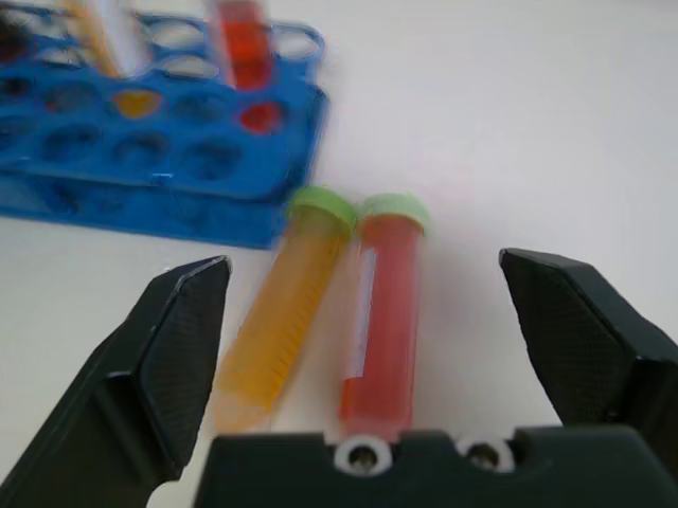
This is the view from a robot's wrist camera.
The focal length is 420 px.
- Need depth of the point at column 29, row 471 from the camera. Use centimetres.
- 5.0 cm
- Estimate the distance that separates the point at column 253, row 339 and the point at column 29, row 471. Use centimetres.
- 11.6 cm
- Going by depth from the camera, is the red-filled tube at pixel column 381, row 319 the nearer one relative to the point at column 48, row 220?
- yes
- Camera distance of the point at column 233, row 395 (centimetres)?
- 15.7 cm
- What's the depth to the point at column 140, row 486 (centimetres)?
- 6.6 cm
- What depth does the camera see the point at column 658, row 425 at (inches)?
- 2.4 in
